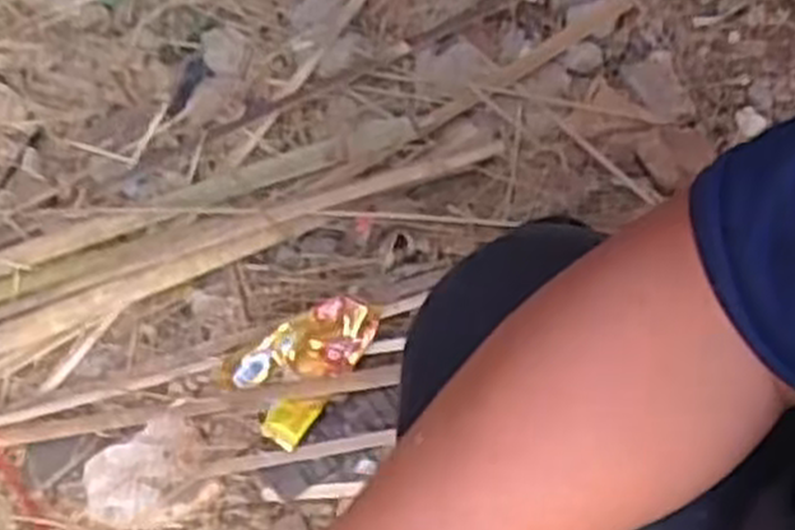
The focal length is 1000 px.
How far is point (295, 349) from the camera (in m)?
0.885
